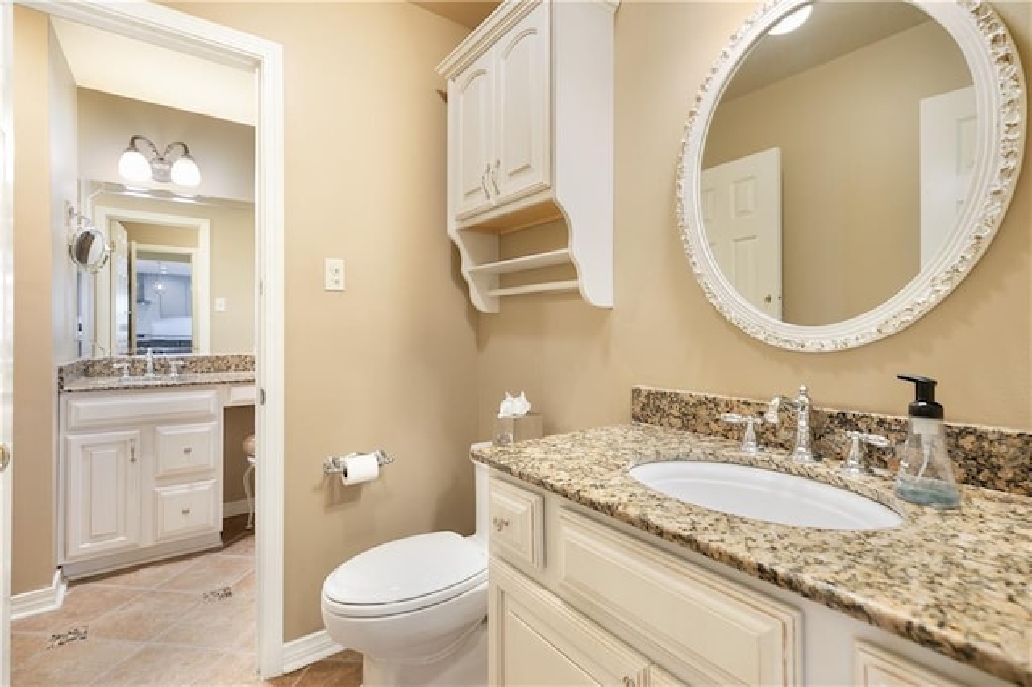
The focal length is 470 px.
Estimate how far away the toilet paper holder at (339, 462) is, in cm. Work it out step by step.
Endpoints: (322, 468), (392, 457)
Physical size ≈ 25.7 cm
Size in pixels = √((392 - 322)² + (468 - 457)²) = 71 px
Distance = focal length × physical size / size in pixels = 470 × 25.7 / 71 = 170.1 cm
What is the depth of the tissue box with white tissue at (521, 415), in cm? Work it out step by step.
Endpoints: (507, 392), (507, 446)
Physical size ≈ 18.9 cm
Size in pixels = 446 - 392 = 54 px
Distance = focal length × physical size / size in pixels = 470 × 18.9 / 54 = 164.5 cm
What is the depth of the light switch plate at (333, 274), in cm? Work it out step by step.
Endpoints: (334, 258), (334, 291)
Physical size ≈ 12.2 cm
Size in pixels = 291 - 258 = 33 px
Distance = focal length × physical size / size in pixels = 470 × 12.2 / 33 = 173.8 cm
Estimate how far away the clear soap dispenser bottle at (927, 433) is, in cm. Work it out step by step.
Endpoints: (927, 377), (927, 507)
Physical size ≈ 20.1 cm
Size in pixels = 507 - 377 = 130 px
Distance = focal length × physical size / size in pixels = 470 × 20.1 / 130 = 72.7 cm
